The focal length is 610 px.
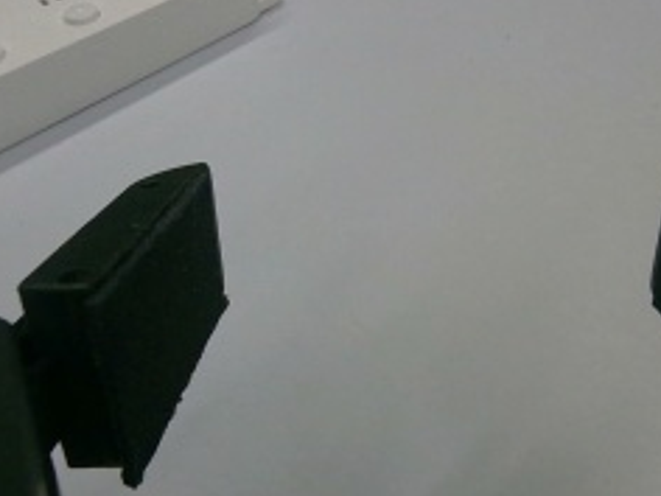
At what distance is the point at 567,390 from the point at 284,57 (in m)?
0.205

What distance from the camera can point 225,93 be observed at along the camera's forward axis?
0.285 meters

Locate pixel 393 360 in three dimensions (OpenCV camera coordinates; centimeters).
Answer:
(2.1, 3.6, 19.6)

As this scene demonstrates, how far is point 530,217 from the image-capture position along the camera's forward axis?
0.227 metres

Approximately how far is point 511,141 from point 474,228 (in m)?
0.053

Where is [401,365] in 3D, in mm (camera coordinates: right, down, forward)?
(23, 37, 194)

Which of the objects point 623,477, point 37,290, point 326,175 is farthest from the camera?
point 326,175

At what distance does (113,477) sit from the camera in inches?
7.14

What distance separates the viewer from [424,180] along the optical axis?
0.243 meters

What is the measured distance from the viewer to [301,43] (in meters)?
0.308

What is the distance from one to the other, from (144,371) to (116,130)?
21.3 centimetres

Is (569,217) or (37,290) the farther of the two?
(569,217)

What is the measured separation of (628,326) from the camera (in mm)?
195

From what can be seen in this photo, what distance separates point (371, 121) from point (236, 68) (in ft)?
0.247

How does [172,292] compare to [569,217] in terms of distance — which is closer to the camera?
[172,292]

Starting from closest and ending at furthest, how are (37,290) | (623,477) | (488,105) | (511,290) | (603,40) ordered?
(37,290) → (623,477) → (511,290) → (488,105) → (603,40)

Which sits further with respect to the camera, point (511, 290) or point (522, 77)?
point (522, 77)

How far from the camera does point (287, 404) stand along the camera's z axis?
0.622 ft

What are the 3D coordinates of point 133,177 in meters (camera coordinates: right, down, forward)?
(-0.079, -0.029, 0.255)

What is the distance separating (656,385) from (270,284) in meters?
0.132

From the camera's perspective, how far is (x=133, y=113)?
0.918ft

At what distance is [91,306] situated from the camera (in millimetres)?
74

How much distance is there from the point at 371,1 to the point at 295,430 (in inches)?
9.50
